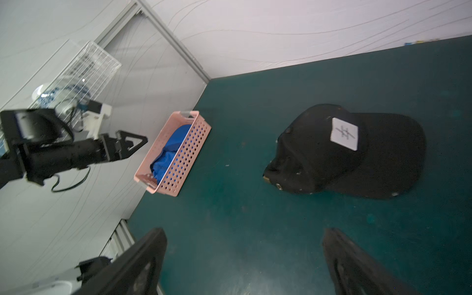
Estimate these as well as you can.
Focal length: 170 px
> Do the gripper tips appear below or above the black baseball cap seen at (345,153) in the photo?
below
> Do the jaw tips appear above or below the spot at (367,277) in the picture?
above
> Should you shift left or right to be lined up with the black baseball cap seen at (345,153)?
right
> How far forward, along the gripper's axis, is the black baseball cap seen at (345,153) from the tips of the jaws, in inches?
roughly 7.5 inches
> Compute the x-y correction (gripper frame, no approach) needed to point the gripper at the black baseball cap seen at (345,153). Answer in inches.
right: 7.0 inches, down: 2.2 inches
